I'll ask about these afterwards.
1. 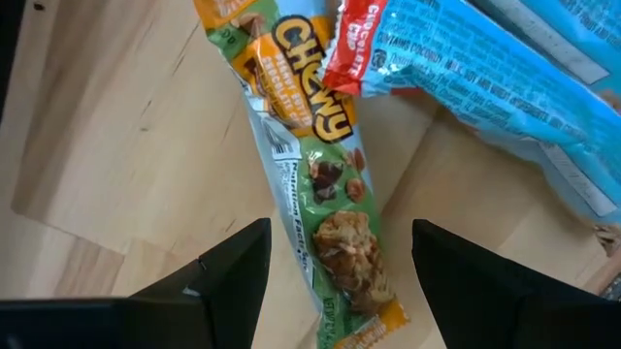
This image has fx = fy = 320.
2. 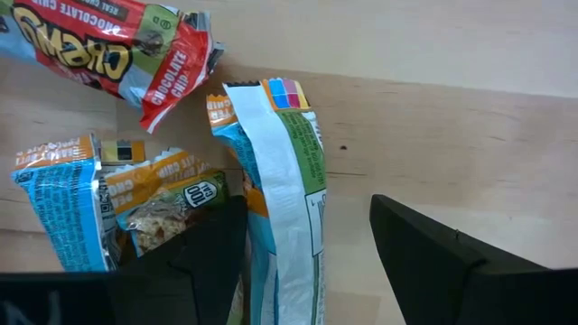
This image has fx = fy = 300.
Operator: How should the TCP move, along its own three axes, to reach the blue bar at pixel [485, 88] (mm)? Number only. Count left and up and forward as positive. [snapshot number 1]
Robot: -32, 50, -17
